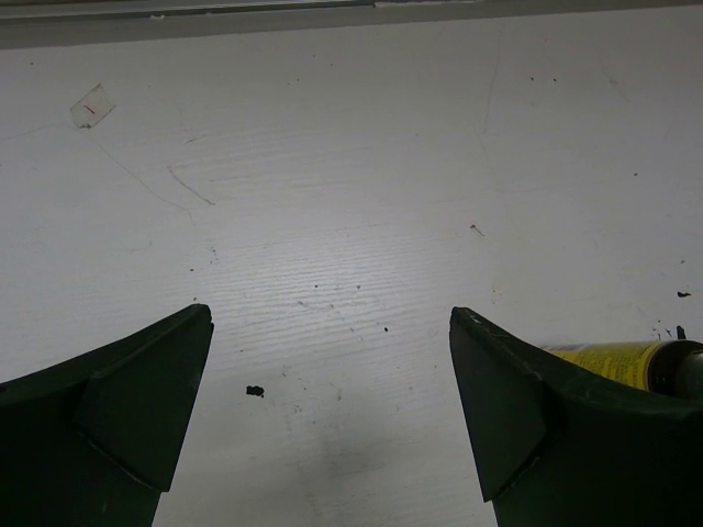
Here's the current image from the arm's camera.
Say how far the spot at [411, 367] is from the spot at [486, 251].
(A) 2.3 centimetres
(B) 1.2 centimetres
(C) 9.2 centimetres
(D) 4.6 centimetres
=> (C) 9.2 centimetres
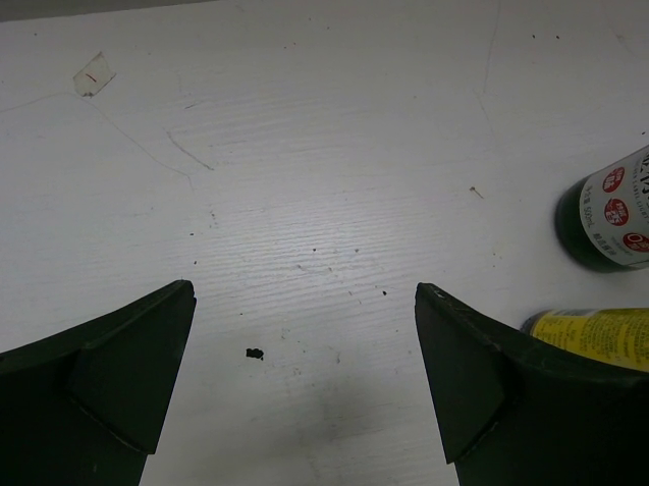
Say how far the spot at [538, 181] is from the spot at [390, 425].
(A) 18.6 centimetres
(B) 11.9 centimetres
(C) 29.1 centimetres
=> (A) 18.6 centimetres
